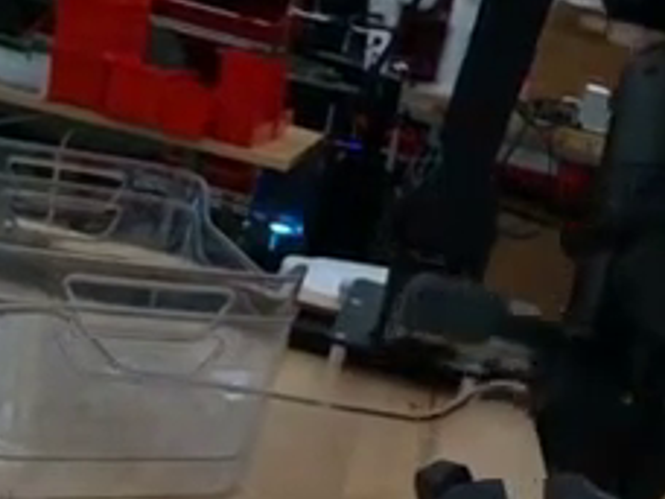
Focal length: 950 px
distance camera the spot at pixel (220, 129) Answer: roughly 2109 mm
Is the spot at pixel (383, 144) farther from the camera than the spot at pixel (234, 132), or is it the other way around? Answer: the spot at pixel (383, 144)
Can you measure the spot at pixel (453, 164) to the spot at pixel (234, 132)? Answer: roughly 1445 mm
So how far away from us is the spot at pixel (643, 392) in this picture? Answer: roughly 310 mm
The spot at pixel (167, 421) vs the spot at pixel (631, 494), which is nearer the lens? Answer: the spot at pixel (631, 494)
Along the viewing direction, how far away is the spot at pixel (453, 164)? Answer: roughly 689 mm
